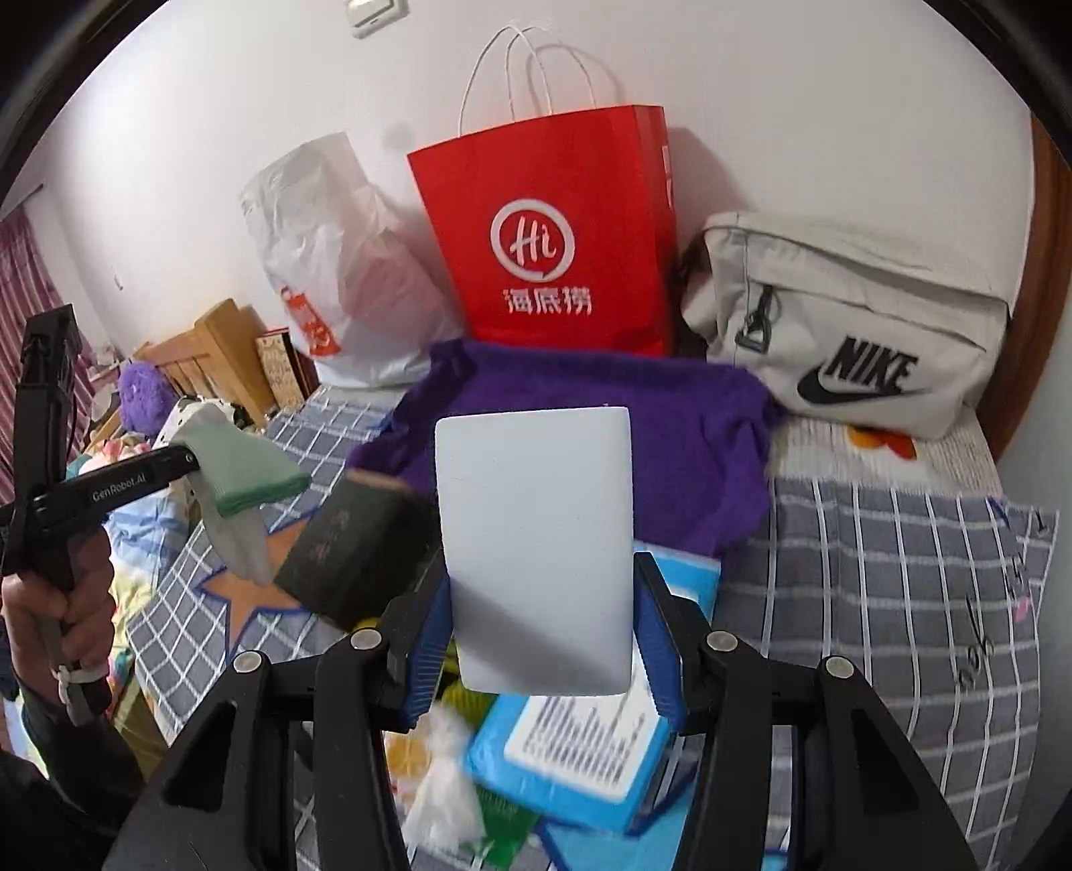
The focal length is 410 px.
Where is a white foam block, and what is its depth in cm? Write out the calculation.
Position in the image: (534, 488)
Edge pixels: (445, 558), (632, 549)
Apparent size = sqrt((632 - 445)**2 + (558 - 549)**2) = 187 px
True size ~ 4.8 cm
Depth = focal length * true size / apparent size = 410 * 4.8 / 187 = 10.5 cm
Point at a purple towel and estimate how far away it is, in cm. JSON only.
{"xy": [701, 419], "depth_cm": 34.9}
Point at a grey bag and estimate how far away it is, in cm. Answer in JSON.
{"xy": [857, 325], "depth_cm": 25.8}
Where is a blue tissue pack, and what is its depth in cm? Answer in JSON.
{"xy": [582, 760], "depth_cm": 15.4}
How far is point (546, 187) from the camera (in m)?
0.300
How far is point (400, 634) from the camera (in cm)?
7.5
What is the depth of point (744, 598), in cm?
24.4
